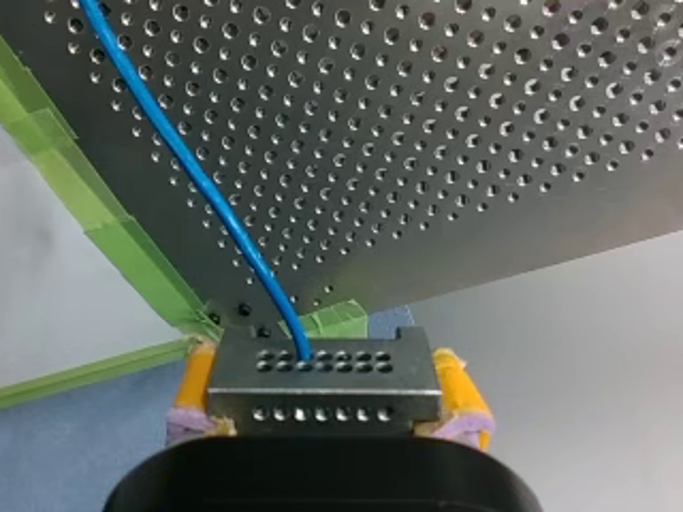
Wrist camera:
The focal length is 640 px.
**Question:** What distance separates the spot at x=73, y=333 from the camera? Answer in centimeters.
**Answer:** ~55.2 cm

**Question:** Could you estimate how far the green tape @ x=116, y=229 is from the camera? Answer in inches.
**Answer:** ~18.3 in

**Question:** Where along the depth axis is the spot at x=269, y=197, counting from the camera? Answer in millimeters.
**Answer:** ~435 mm

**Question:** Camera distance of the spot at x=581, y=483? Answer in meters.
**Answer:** ~0.755 m

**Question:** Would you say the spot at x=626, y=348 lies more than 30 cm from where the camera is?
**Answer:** yes

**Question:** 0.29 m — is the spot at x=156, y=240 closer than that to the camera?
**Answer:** no

